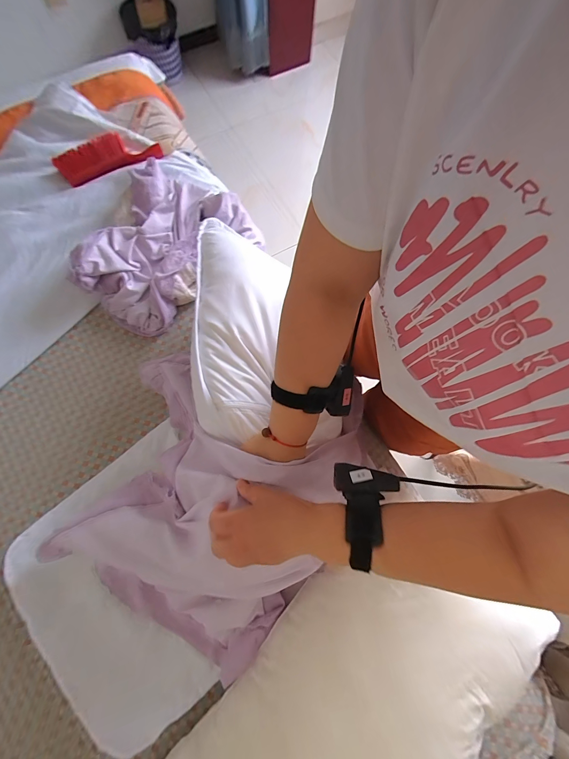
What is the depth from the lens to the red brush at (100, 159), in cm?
75.8
